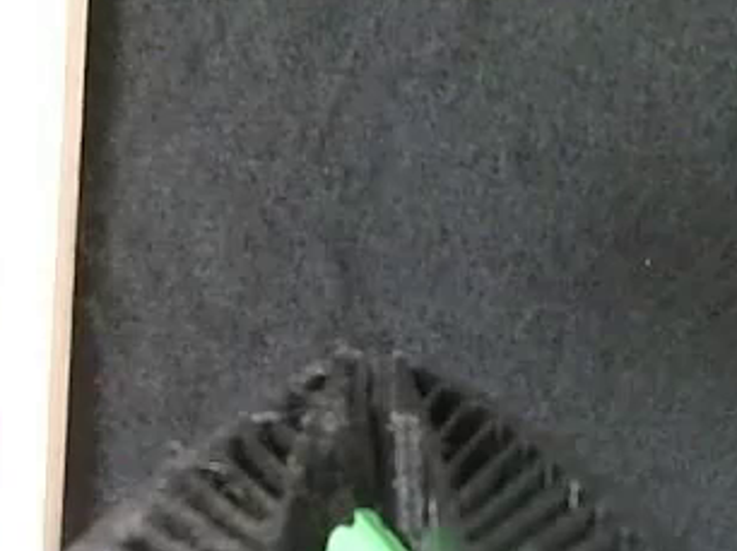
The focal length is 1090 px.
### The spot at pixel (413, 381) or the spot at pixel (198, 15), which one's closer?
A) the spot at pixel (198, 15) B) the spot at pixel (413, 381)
B

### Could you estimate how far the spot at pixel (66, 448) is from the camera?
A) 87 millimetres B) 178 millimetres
B

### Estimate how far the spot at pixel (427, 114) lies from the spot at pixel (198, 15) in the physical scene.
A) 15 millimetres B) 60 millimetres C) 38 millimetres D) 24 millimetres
C

